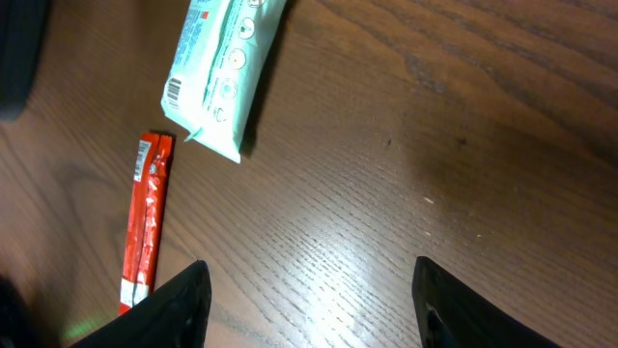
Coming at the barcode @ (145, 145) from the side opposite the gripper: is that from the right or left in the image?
left

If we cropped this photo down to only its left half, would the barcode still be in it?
yes

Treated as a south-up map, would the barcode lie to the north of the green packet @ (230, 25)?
yes

